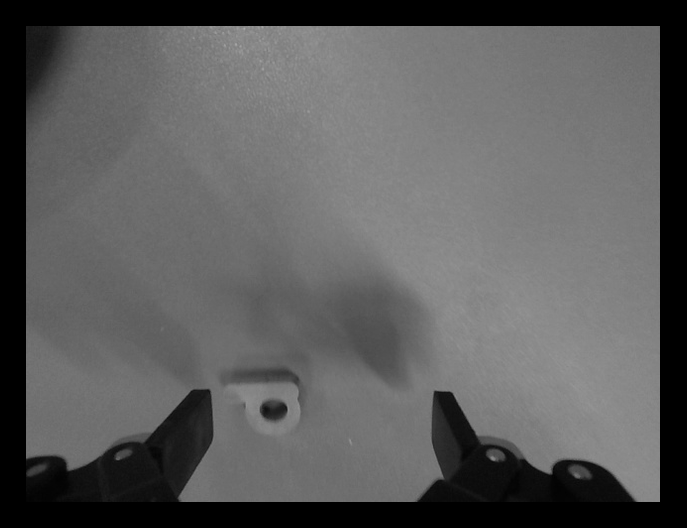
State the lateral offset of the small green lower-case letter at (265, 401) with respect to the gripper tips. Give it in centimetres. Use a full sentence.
Taken left-right from the claw, the small green lower-case letter at (265, 401) is located 2.4 centimeters to the left.
